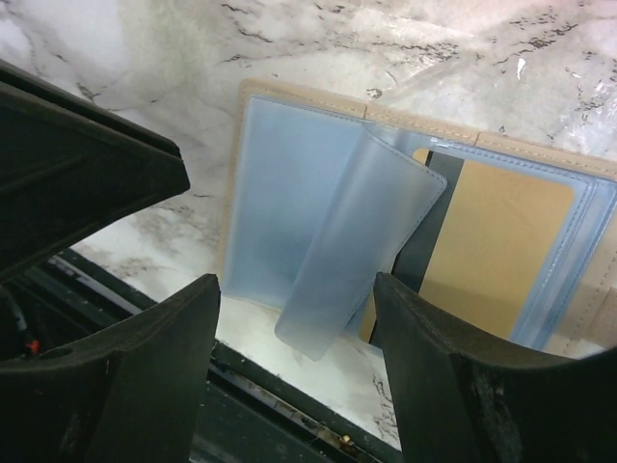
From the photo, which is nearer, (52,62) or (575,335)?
(575,335)

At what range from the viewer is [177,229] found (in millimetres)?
206

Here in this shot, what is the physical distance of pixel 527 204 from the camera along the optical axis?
13.4 cm

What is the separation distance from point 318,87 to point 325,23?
24 mm

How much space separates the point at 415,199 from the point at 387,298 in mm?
42

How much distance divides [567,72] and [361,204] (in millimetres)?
82

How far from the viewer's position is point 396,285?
0.12m

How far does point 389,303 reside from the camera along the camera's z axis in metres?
0.12

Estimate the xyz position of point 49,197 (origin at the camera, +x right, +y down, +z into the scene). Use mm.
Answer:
(-80, -11, 115)

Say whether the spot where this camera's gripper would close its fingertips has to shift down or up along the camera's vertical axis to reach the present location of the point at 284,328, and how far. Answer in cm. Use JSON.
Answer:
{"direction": "down", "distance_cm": 2.7}

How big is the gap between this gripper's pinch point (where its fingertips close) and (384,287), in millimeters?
36

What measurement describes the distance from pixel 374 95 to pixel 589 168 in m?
0.08

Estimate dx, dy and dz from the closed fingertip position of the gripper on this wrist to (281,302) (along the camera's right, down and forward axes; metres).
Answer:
(-0.008, 0.013, 0.033)

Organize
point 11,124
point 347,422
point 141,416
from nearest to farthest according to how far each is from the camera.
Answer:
1. point 141,416
2. point 11,124
3. point 347,422

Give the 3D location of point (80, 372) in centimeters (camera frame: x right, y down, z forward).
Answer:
(-3.7, 2.2, 6.0)

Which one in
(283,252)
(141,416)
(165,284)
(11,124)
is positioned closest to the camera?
(141,416)

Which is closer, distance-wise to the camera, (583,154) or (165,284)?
(583,154)

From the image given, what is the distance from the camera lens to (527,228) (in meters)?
0.14

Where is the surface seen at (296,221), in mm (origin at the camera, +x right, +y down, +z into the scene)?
(-7, -5, 170)

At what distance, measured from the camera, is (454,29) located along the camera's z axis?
0.13 metres

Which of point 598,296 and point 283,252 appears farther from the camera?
point 283,252

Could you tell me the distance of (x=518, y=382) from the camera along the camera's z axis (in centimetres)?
4.7

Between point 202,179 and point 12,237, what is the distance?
0.09 metres

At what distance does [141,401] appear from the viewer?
80mm

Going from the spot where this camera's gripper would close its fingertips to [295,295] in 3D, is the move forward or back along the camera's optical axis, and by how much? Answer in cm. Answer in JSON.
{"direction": "forward", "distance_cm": 2.6}

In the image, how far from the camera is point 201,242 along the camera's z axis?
201 millimetres

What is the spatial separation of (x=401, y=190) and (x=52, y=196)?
0.12 metres
